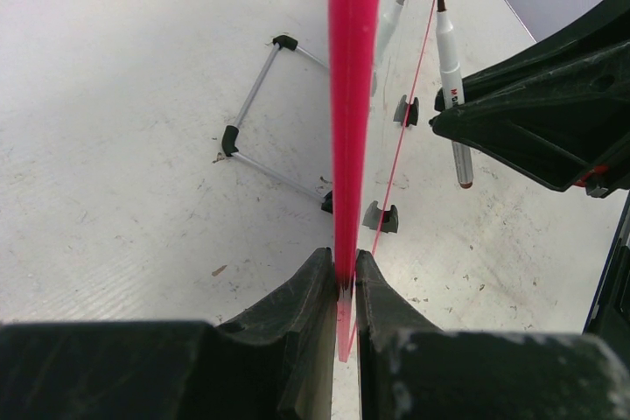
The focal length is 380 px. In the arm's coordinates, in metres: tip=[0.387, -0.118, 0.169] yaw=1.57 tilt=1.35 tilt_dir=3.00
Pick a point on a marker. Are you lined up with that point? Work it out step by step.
Marker: pixel (451, 76)
Where the gripper would land if it went straight down: (238, 313)
Error right in the picture ≈ 0.045 m
Error up in the picture ≈ 0.094 m
Picture right, in the arm's axes = (cos(yaw), sin(yaw)) = (cos(1.57), sin(1.57)) = (0.001, 1.000)
Picture up, in the arm's axes = (-sin(yaw), cos(yaw)) = (-1.000, 0.001)
Move = error right · picture right + error up · picture up = 0.045 · (0.001, 1.000) + 0.094 · (-1.000, 0.001) = (-0.094, 0.045) m
New position = tip + move = (0.387, -0.118) + (-0.094, 0.045) = (0.293, -0.073) m
Length of the move = √((-0.094)² + 0.045²) = 0.104 m
Lined up (within 0.02 m)? 0.104 ≥ 0.02, so no
